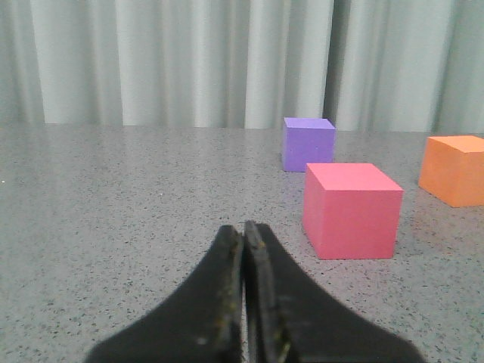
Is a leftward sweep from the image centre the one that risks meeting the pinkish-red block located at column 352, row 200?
No

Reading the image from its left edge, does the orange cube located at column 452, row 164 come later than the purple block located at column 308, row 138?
Yes

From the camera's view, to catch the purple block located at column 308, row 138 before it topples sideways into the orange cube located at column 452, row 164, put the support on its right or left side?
Right

